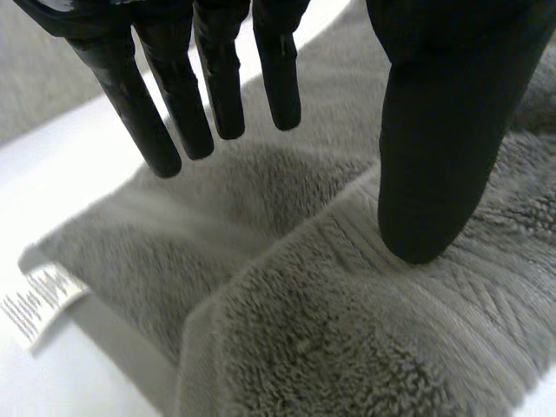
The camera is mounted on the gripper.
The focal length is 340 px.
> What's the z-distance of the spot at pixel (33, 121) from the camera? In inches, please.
20in.
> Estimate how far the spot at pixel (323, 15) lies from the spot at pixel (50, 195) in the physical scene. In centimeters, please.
43cm.
